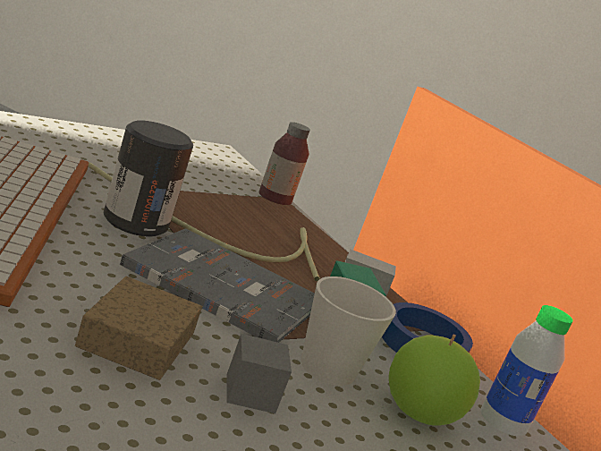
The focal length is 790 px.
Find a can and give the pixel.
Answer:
(148, 178)

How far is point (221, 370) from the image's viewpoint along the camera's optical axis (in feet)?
2.23

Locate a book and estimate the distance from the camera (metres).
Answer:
(223, 284), 0.801 metres

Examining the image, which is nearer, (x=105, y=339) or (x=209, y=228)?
(x=105, y=339)

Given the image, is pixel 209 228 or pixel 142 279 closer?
pixel 142 279

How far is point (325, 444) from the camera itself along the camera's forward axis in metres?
0.63

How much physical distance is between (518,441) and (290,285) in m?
0.28

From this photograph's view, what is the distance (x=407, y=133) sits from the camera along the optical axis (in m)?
1.47

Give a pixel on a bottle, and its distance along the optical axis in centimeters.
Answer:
(528, 372), 71.8 centimeters

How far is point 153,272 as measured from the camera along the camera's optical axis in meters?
0.78

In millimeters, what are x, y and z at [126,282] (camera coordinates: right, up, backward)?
(-153, -50, -701)

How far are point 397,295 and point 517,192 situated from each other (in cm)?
40.3

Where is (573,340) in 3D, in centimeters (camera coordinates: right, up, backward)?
(39.9, -16.8, -115.4)

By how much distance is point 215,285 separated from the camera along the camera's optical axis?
2.598ft

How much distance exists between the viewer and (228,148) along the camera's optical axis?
1.28 metres

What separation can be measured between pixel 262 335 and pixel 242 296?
0.06 meters

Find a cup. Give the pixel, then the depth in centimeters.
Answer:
(343, 331), 68.8 centimeters

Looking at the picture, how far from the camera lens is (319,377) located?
715 millimetres

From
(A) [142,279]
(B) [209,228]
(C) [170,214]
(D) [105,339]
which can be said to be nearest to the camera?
(D) [105,339]

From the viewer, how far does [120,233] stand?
2.823ft

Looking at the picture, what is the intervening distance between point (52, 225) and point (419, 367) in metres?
0.39
